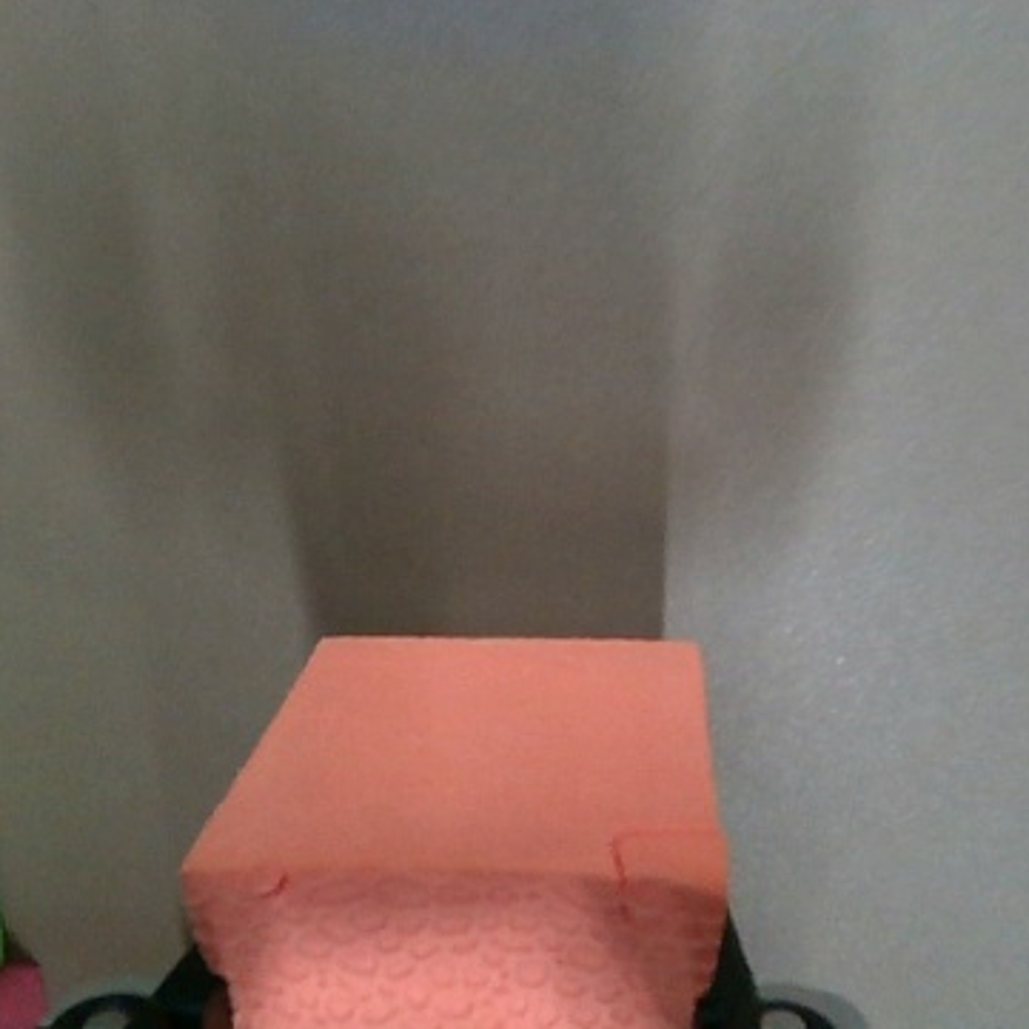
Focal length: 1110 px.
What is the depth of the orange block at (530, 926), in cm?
12.3
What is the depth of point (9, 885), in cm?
24.4
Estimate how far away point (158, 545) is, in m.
0.214
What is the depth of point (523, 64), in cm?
17.9
